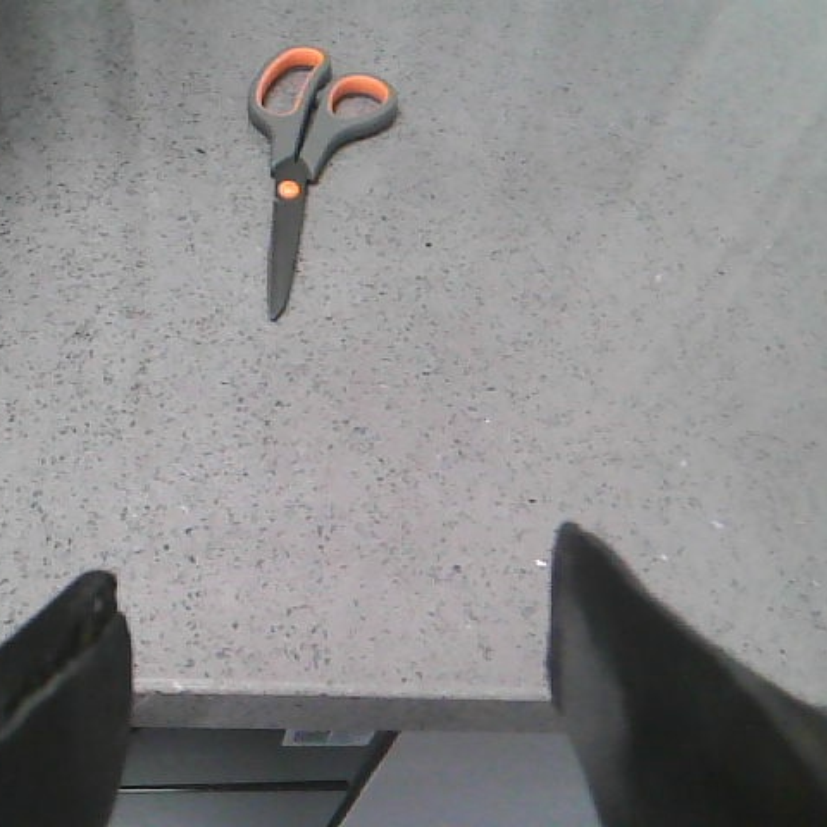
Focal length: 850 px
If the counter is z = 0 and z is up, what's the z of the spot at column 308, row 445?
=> ~0.0 centimetres.
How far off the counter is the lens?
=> ~27.4 centimetres.
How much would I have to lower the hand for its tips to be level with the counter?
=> ~16.3 centimetres.
